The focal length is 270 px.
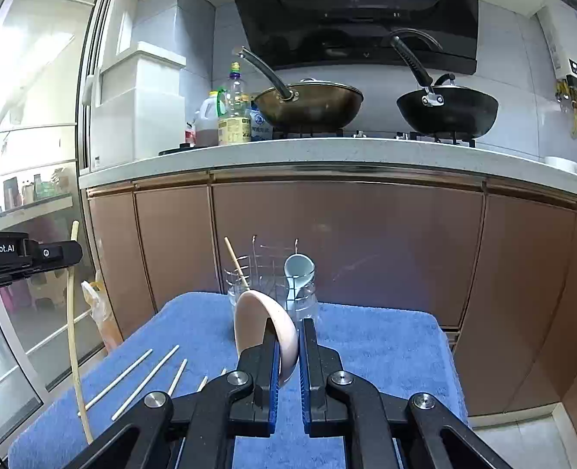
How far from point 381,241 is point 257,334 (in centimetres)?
42.3

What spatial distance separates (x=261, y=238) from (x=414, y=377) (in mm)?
397

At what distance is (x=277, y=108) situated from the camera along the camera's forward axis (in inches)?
26.75

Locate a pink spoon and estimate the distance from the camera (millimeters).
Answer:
(262, 321), 116 millimeters

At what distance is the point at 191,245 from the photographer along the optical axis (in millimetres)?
619

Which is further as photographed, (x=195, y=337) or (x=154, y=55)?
(x=154, y=55)

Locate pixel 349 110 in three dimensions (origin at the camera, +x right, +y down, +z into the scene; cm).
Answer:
(17.0, -35.4, 68.7)

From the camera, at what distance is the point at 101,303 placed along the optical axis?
0.811 m

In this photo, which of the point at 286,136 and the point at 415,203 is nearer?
the point at 415,203

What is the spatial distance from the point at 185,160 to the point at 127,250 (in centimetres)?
36.0

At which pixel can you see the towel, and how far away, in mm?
(378, 342), 413 mm

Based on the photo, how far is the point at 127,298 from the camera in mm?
760

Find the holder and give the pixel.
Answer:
(270, 273)

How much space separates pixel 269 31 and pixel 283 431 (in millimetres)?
1158

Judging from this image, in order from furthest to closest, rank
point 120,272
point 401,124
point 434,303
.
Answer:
point 401,124, point 120,272, point 434,303

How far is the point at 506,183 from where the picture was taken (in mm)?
384

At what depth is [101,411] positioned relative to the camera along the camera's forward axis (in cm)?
24.8

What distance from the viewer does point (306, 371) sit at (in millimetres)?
81

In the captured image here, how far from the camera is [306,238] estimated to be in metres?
0.534

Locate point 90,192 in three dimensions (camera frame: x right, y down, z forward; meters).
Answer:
(-0.656, -0.153, 0.700)
